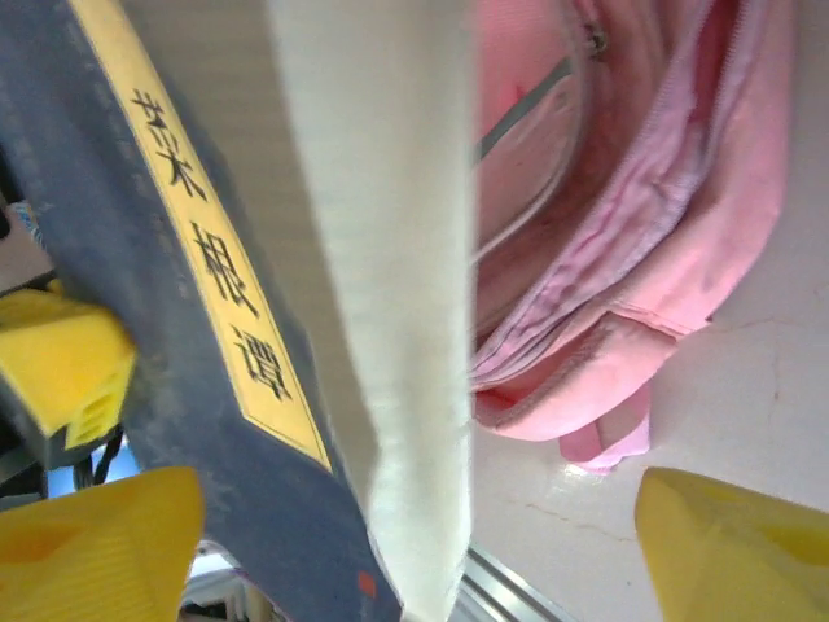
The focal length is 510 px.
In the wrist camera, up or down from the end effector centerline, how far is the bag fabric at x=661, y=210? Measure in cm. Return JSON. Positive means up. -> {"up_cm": 1.4}
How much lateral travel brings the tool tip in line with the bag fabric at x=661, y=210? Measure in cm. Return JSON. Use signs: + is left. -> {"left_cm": -10.2}
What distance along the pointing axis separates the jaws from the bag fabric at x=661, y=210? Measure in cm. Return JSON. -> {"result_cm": 14.2}
